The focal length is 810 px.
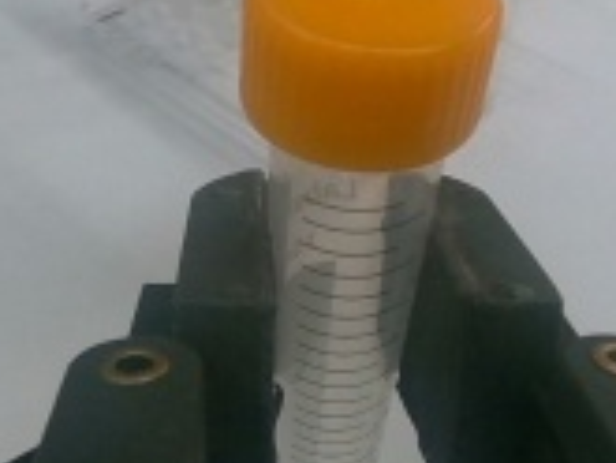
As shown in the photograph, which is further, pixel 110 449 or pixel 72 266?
pixel 72 266

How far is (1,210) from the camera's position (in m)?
0.259

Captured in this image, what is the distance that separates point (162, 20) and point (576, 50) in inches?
6.81

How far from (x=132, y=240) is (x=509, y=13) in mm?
211

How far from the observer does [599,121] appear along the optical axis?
0.311 meters

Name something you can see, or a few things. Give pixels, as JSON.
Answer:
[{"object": "clear graduated tube", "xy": [349, 345]}]

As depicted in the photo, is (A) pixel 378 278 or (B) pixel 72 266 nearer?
(A) pixel 378 278

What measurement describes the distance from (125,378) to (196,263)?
0.054 ft

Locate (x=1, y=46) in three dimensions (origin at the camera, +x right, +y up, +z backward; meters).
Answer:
(-0.126, 0.076, -0.330)

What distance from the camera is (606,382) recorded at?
2.79 inches

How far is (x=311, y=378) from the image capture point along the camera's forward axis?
0.300 feet

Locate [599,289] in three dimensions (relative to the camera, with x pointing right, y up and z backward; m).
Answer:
(0.087, -0.018, -0.248)

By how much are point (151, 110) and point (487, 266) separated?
24.1 cm

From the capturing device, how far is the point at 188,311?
75 mm

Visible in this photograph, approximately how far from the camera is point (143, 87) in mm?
313

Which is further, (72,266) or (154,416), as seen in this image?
(72,266)

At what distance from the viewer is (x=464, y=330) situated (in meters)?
0.077

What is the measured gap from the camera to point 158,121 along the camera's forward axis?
29.9 centimetres
